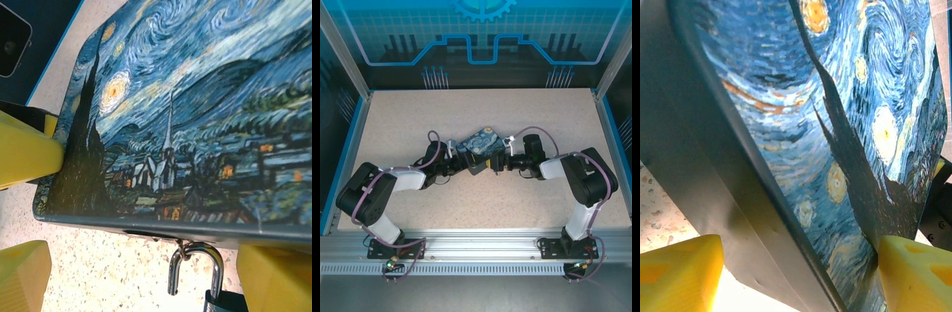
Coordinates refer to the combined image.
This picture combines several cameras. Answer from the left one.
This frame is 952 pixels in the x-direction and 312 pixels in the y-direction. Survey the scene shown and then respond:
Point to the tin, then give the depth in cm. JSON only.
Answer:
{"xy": [204, 110], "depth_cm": 7.5}

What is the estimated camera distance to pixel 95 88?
13.3 cm

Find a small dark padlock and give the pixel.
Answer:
(225, 303)

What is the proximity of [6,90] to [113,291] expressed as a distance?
0.614 m

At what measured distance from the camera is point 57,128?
5.98 inches

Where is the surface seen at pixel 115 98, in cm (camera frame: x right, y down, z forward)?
(-1.8, -2.6, 11.3)

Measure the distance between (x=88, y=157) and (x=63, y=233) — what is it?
0.173 m

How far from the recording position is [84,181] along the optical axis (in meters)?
0.106

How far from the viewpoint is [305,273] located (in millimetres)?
72

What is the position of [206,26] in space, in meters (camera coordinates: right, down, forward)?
(0.017, -0.044, 0.088)

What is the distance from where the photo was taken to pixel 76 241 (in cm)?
22.9

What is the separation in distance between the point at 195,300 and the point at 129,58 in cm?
12.7

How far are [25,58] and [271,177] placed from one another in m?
0.695

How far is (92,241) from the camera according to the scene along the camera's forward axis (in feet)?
0.696

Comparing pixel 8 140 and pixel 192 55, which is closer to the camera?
pixel 192 55

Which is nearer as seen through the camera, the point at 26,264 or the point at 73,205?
the point at 26,264

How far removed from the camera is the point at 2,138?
112 millimetres

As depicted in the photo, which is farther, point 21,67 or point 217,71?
point 21,67

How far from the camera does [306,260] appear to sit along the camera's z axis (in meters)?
0.075
